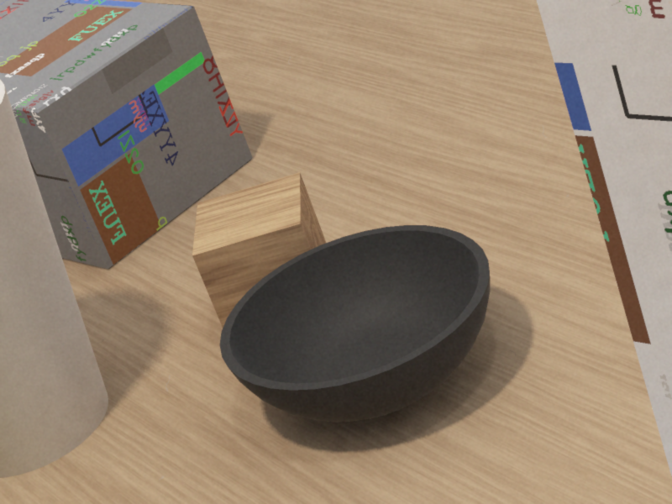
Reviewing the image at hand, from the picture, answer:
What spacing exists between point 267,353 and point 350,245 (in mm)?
43

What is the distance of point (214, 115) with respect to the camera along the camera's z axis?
65.3cm

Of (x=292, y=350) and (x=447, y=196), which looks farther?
(x=447, y=196)

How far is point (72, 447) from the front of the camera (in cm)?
53.2

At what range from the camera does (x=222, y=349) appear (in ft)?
1.643

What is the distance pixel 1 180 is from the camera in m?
0.492

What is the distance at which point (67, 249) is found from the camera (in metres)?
0.640

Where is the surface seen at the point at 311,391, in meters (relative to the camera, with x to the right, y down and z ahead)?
(-0.007, 0.037, 0.469)

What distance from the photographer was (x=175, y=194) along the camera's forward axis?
64.4 cm

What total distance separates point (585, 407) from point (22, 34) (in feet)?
0.993

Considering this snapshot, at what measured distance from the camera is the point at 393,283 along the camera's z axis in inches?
20.92

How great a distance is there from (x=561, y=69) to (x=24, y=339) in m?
0.299

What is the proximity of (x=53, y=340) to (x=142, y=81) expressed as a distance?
0.140m

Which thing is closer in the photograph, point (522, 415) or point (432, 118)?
point (522, 415)

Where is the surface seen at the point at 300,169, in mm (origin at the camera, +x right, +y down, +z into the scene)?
(-13, -31, 649)

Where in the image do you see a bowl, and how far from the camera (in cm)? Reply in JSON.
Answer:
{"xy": [360, 322], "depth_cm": 53.1}

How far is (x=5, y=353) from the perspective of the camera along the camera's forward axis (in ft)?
1.664
